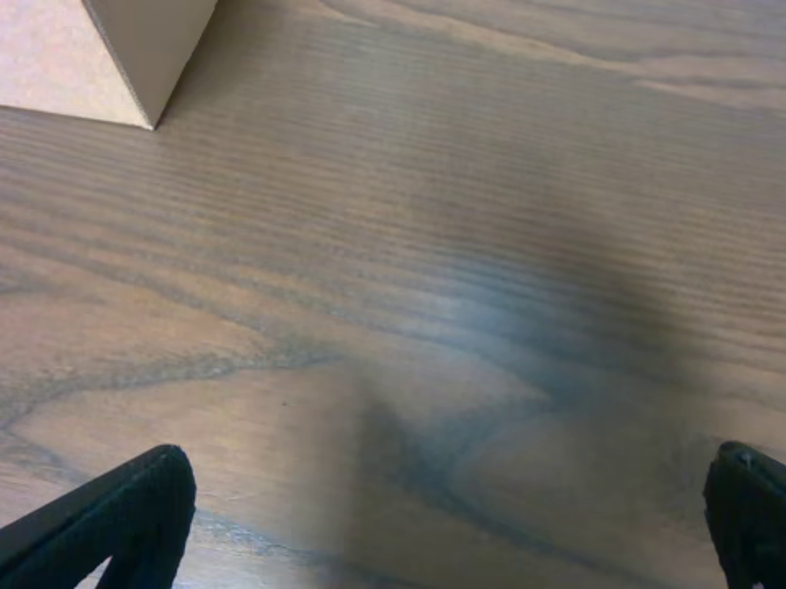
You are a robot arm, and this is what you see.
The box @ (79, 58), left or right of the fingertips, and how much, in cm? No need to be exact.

Left: 14 cm.

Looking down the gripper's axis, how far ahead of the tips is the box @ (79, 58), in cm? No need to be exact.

15 cm.

